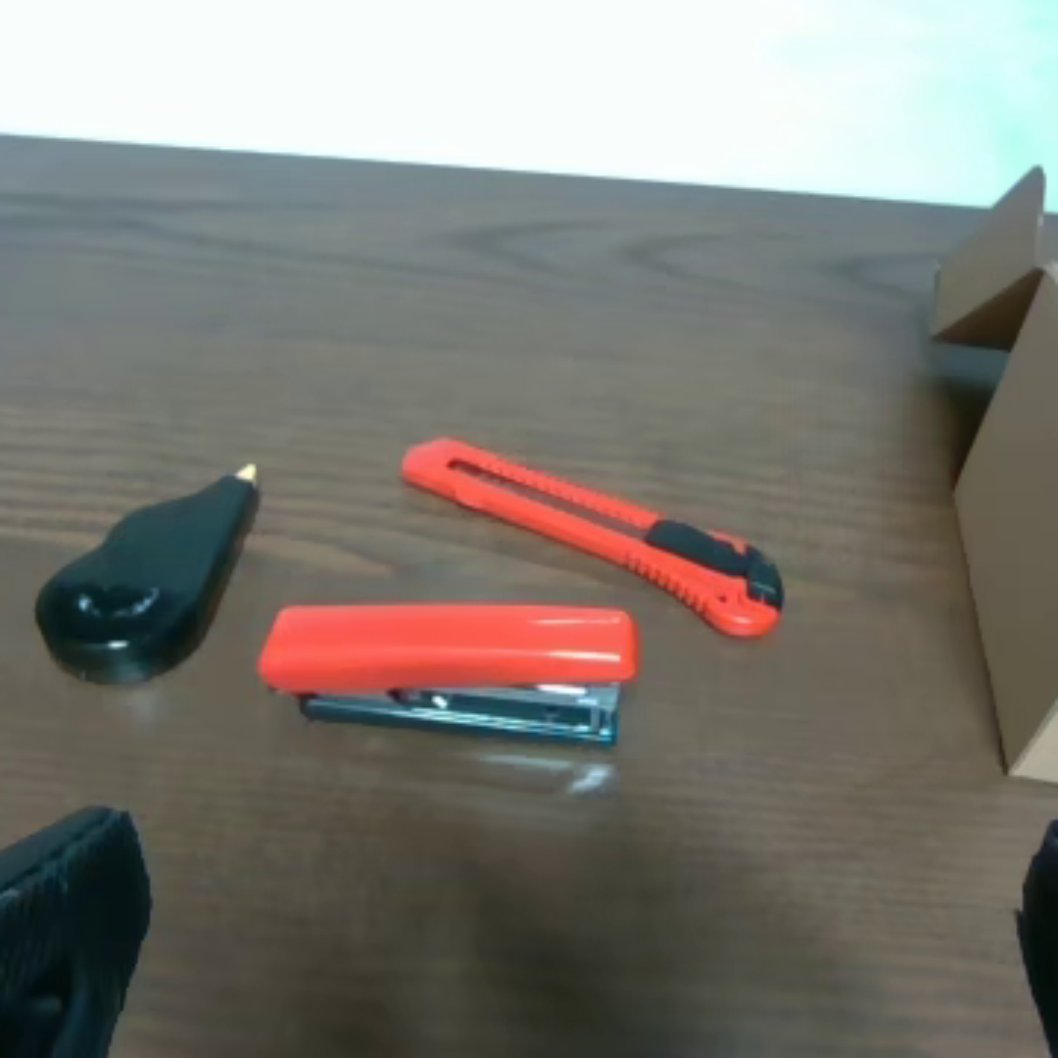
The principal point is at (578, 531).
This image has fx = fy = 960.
xyz of the red stapler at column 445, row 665 relative to the camera, in centimetres, axes x right, y up, z backward.
Answer: (-3.7, -3.6, -25.6)
The camera defines the axes x right, y up, z backward. What's the position of the red box cutter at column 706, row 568 relative to it in centimetres?
Answer: (4.2, -1.2, -31.9)
